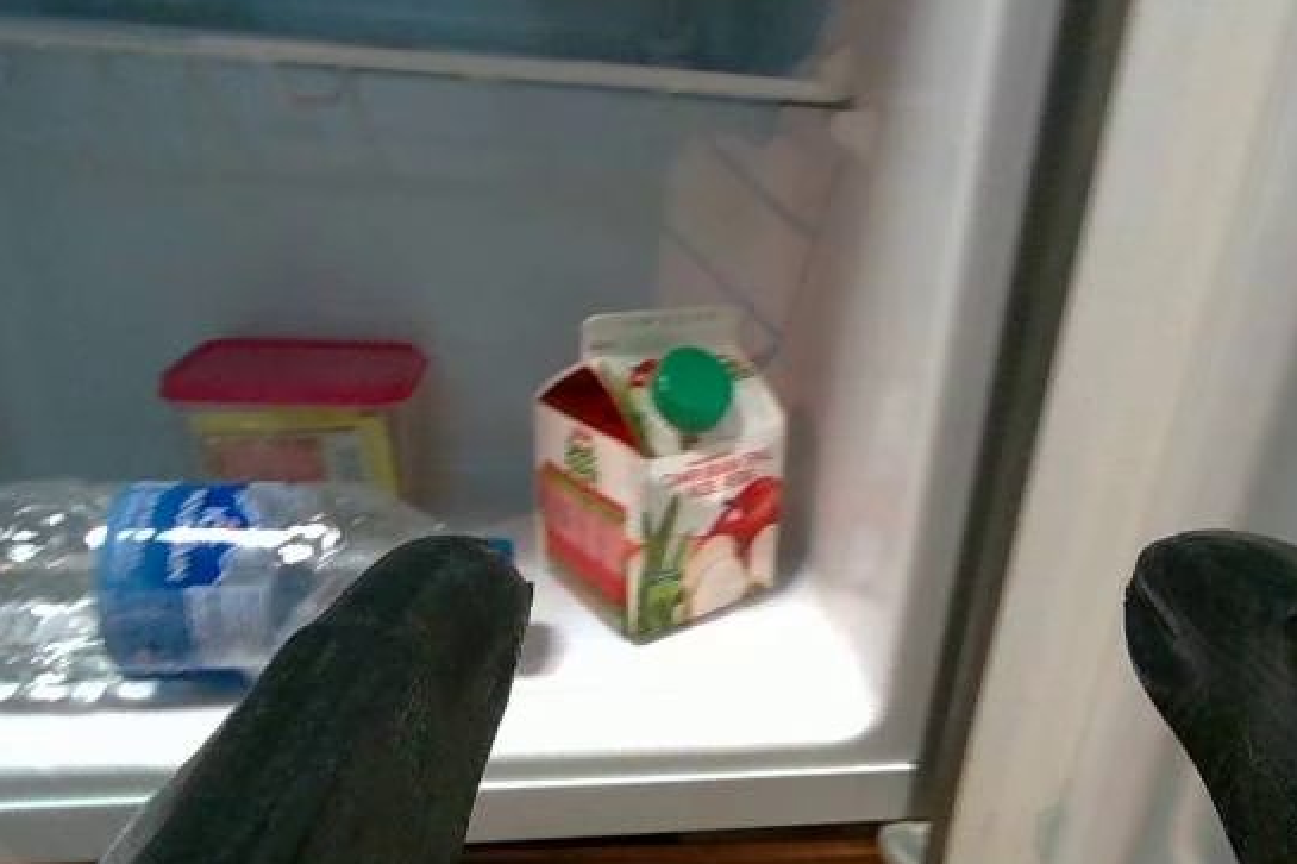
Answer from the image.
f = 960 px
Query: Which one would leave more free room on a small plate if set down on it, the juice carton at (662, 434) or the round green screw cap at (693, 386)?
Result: the round green screw cap
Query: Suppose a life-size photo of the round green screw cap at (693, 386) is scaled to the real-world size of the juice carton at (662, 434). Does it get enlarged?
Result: yes
